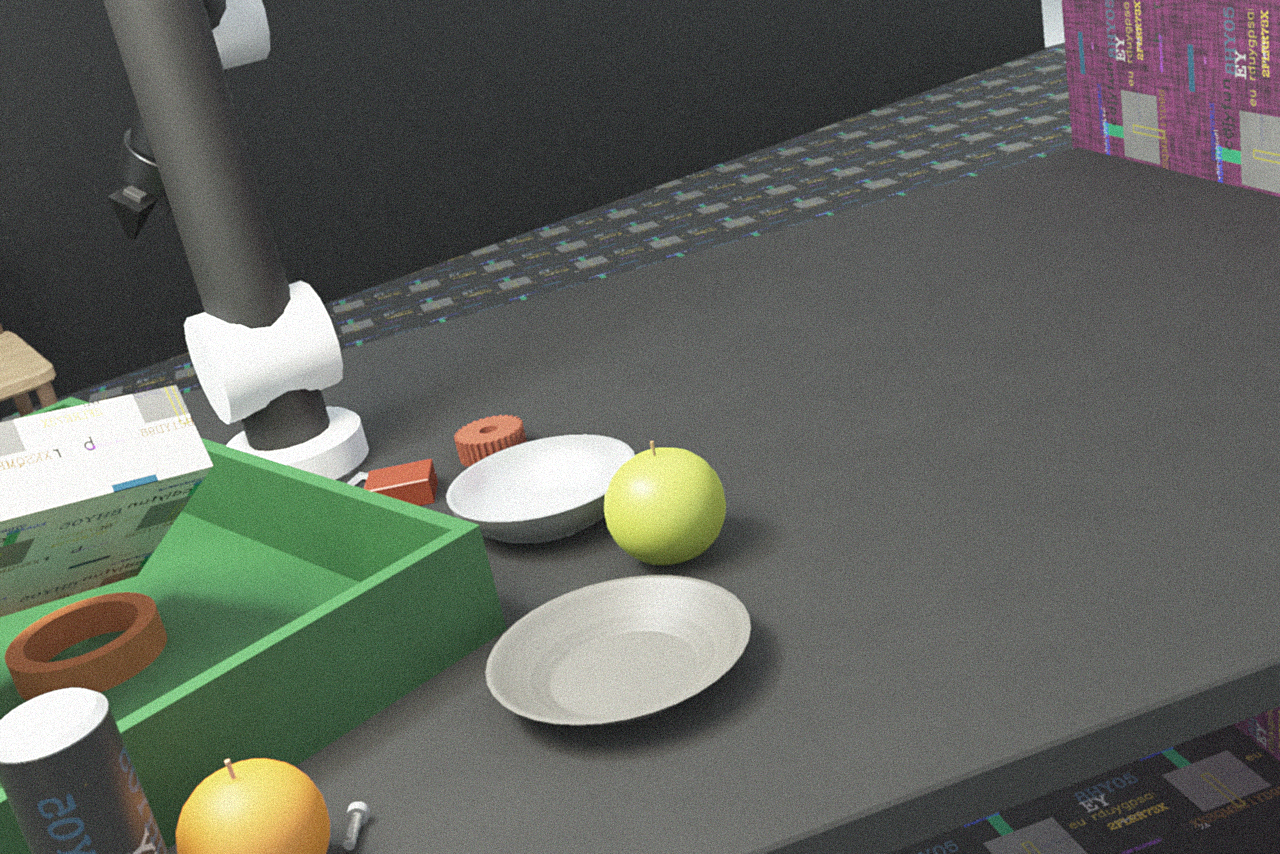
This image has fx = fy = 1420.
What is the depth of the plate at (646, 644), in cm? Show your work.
Physical size ≈ 15.3 cm
Edges: (487, 684), (749, 619)
Apparent size = √((749 − 487)² + (684 − 619)²) = 270 px
Distance from the camera = focal length × physical size / apparent size = 1420 × 15.3 / 270 = 80.5 cm
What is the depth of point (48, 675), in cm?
90.9
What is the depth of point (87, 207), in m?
3.94
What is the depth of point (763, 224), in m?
4.25
